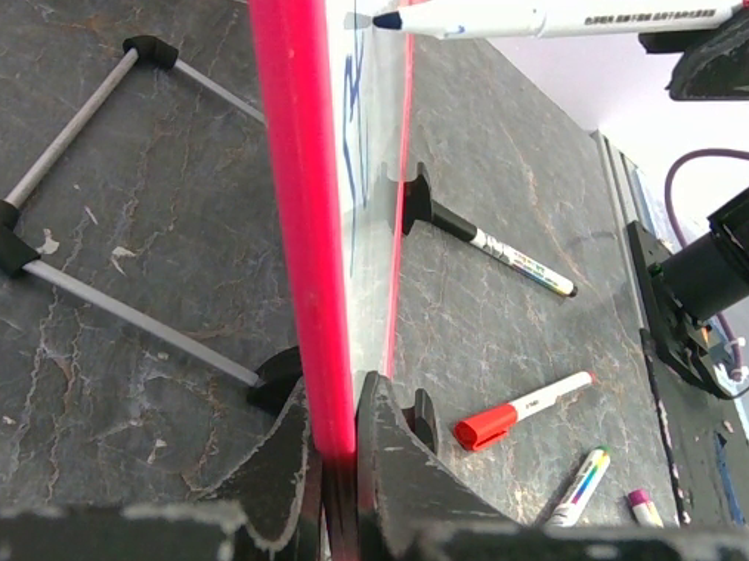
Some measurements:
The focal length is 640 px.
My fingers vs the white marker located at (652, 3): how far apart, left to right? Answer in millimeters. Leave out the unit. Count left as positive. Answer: -64
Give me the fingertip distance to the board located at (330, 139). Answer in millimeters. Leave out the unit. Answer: 93
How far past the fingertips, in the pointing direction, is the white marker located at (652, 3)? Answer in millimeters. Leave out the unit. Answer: 50
